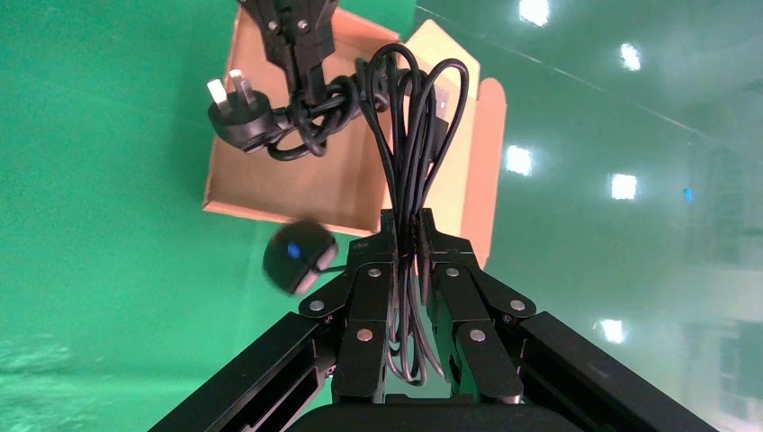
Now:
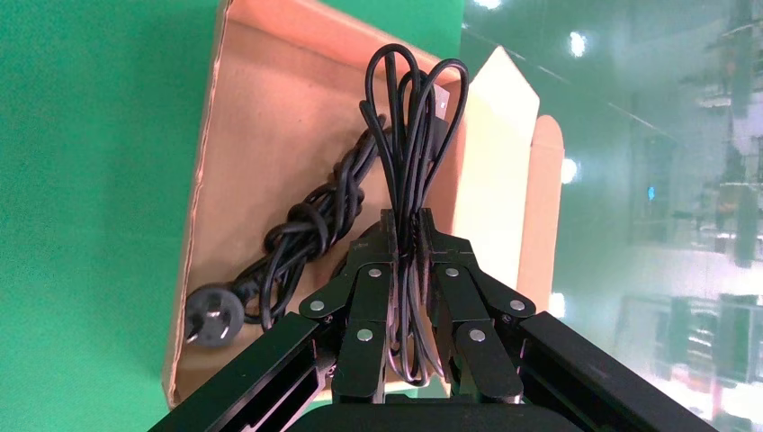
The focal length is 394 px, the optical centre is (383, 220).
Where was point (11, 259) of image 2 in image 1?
[131, 125]
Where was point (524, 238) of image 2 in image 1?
[469, 168]
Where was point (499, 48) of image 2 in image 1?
[430, 20]
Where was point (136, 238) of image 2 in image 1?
[192, 124]
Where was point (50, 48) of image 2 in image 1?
[155, 19]
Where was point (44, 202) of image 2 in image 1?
[147, 98]
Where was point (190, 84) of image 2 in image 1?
[225, 41]
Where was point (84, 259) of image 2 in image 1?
[165, 131]
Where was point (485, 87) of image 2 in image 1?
[421, 48]
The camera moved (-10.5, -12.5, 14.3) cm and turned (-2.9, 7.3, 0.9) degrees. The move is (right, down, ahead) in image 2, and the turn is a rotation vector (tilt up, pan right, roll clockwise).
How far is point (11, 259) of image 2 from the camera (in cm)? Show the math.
Same point in image 1: (131, 125)
Lens distortion: small
With the camera's turn undone = (131, 125) rotated by (2.9, -7.3, -0.9) degrees = (47, 98)
Parallax in y = 98 - 259 = -161 px
Pixels from centre = 98 - 220 = -122 px
Depth = (focal length * move down - pixels from centre * move ahead) / parallax = (394 * (-12.5) - (-122) * 14.3) / (-161) = (-4925 - (-1744.6)) / (-161) = -3180.4 / (-161) = 19.8 cm
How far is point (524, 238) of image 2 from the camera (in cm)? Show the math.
Same point in image 1: (469, 168)
Lens distortion: small
With the camera's turn undone = (469, 168) rotated by (2.9, -7.3, -0.9) degrees = (417, 148)
Parallax in x = 417 - 524 = -107 px
Pixels from centre = 417 - 383 = 34 px
Depth = (focal length * move right - pixels from centre * move ahead) / parallax = (394 * (-10.5) - 34 * 14.3) / (-107) = (-4137 - 486.2) / (-107) = -4623.2 / (-107) = 43.2 cm
